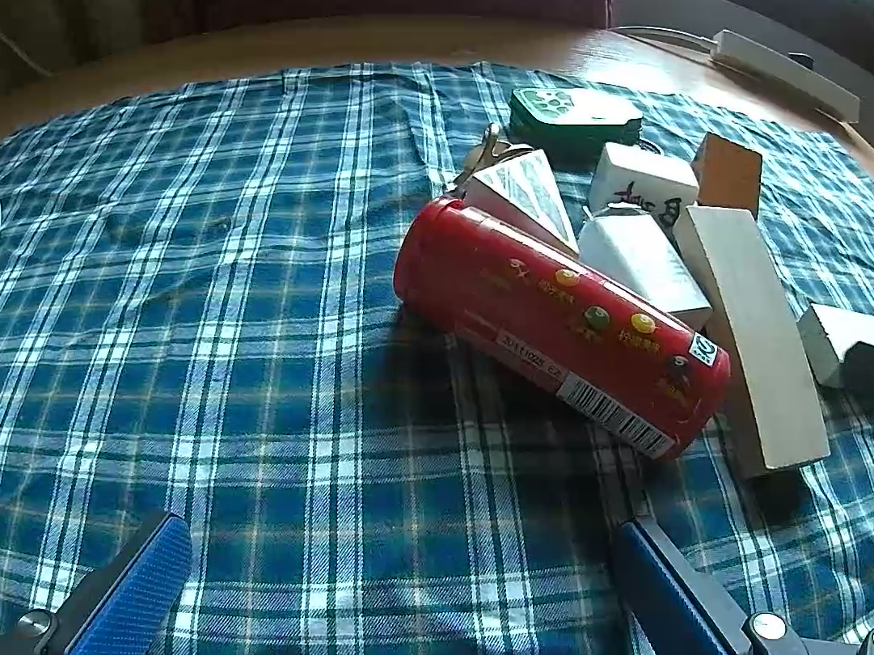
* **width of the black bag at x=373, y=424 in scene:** Can't see any black bag
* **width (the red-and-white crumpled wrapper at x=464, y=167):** Not found
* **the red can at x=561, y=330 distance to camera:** 11 centimeters
